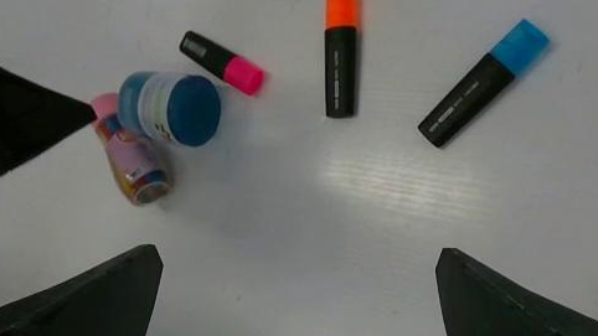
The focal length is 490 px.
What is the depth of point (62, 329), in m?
0.095
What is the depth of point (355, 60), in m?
0.403
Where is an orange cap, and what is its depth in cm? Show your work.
Position in the image: (341, 0)
Edges: (326, 8), (357, 8)
Span in pixels = 357 − 326 = 31 px
True span ≈ 2.6 cm
Distance from the camera = focal length × true span ÷ span in pixels = 490 × 2.6 ÷ 31 = 41.1 cm
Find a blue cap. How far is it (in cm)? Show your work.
Position in the image: (520, 48)
Edges: (504, 64), (538, 30)
Span in pixels = √((538 − 504)² + (64 − 30)²) = 48 px
True span ≈ 3.2 cm
Distance from the camera = focal length × true span ÷ span in pixels = 490 × 3.2 ÷ 48 = 32.7 cm
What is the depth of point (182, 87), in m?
0.420
